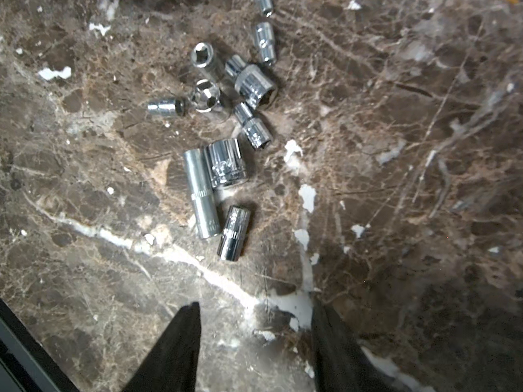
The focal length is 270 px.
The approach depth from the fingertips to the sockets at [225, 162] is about 5.6 cm.
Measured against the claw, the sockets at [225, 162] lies left.
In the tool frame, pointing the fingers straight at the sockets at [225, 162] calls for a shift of 1.4 cm left and 2.7 cm up.
